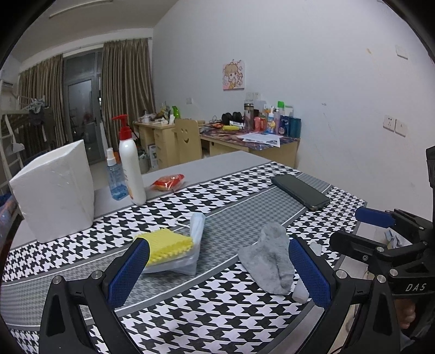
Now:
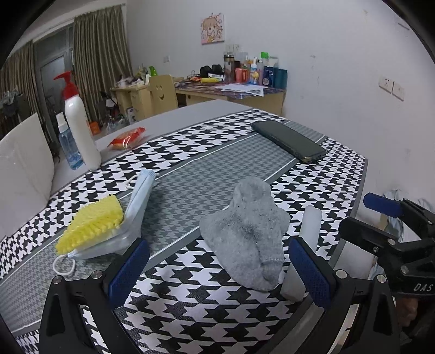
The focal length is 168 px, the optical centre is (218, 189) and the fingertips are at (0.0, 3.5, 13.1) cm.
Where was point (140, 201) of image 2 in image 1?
[200, 235]
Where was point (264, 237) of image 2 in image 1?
[282, 260]
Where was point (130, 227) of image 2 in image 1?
[195, 252]
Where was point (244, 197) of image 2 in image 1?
[267, 236]
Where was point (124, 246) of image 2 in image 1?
[188, 263]
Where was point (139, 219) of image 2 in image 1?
[199, 248]
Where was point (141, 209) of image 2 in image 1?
[200, 240]
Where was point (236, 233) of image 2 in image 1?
[263, 258]
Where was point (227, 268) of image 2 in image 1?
[257, 281]
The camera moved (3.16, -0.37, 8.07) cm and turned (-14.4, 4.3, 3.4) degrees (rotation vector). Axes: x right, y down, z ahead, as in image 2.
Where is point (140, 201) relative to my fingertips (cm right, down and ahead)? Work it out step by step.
Same point in image 1: (200, 235)
Lens distortion: too large to triangulate
Estimated depth ~ 14.0 cm
Right of the camera ~ -7.0 cm
Down from the camera ~ 1.1 cm
From the fingertips = (right, down, depth) - fingertips = (-7.0, 1.1, 14.0) - (0.0, 3.5, 13.1) = (-7.0, -2.4, 0.9) cm
Between the fingers? no
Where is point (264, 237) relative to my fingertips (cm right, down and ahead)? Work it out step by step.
Same point in image 1: (282, 260)
Lens distortion: too large to triangulate
Estimated depth ~ 12.0 cm
Right of the camera ~ 3.5 cm
Down from the camera ~ 3.6 cm
From the fingertips = (right, down, depth) - fingertips = (3.5, 3.6, 12.0) - (0.0, 3.5, 13.1) = (3.5, 0.1, -1.1) cm
Between the fingers? maybe
